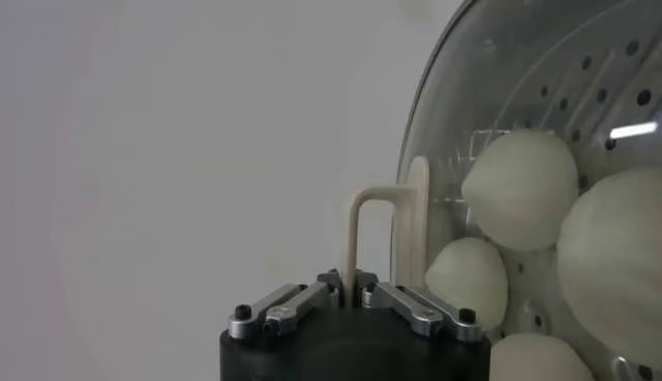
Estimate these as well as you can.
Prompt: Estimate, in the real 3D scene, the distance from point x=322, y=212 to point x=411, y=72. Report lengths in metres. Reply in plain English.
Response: About 0.255 meters.

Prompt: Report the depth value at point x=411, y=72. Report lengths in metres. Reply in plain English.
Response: Point x=411, y=72 sits about 0.525 meters away.

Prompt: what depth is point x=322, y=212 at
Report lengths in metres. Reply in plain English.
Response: Around 0.516 meters.

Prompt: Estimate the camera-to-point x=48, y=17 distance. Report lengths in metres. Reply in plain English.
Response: 0.485 meters.

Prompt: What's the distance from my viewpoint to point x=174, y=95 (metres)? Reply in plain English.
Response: Around 0.503 meters.

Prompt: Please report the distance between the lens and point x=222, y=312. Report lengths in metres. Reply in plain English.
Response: 0.500 meters, roughly.

